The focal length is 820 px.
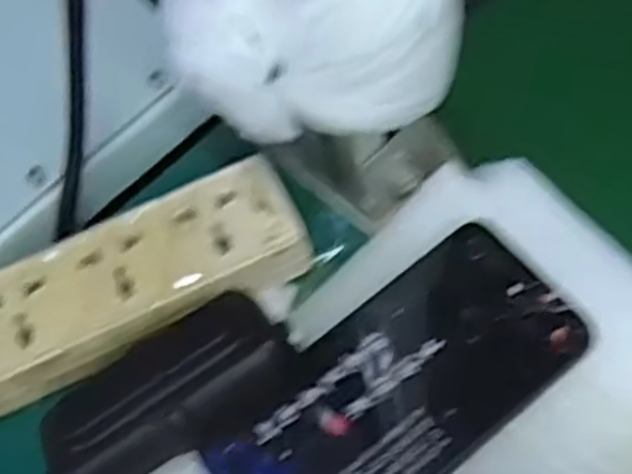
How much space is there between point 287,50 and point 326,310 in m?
0.122

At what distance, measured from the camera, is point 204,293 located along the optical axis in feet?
1.146

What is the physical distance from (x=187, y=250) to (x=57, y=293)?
0.188 ft

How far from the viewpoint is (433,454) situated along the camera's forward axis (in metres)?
0.309

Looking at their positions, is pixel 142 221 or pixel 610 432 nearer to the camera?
pixel 610 432

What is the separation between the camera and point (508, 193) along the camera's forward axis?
0.355m

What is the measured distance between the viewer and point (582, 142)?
0.864 metres

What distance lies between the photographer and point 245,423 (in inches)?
12.69

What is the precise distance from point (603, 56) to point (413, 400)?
651mm

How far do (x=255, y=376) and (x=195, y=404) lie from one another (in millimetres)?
25

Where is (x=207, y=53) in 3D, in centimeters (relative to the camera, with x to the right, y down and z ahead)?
(-3.6, -6.1, 28.2)

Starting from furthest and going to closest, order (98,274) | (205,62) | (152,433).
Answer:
(98,274)
(152,433)
(205,62)

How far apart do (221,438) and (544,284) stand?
145 mm

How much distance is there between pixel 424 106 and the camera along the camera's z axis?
1.018 feet

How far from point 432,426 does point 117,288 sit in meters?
0.143

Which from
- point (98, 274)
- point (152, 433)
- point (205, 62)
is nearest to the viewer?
point (205, 62)

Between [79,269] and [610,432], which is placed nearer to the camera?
[610,432]

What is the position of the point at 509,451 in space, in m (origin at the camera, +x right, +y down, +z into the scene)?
(0.076, 0.084, 0.314)

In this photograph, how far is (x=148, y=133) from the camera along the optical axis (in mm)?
410

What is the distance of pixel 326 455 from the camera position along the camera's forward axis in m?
0.314

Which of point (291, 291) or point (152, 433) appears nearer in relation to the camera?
point (152, 433)

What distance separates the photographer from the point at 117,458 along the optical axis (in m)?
0.317

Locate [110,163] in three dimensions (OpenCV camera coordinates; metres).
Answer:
(-0.097, -0.034, 0.399)
